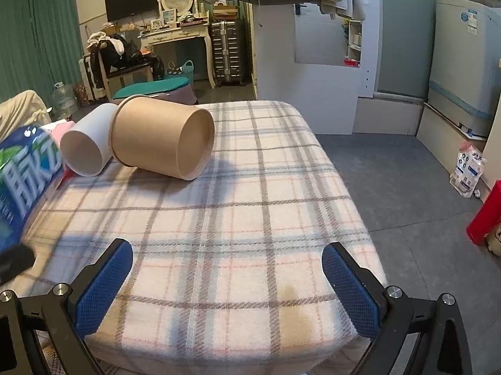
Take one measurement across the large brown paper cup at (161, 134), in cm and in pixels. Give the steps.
Physical size ≈ 7.1 cm
Edge pixels: (153, 171), (170, 102)
Size in the image = √((170 − 153)² + (171 − 102)²) = 71 px
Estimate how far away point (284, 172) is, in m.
0.232
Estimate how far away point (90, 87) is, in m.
2.333
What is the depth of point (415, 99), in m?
1.104
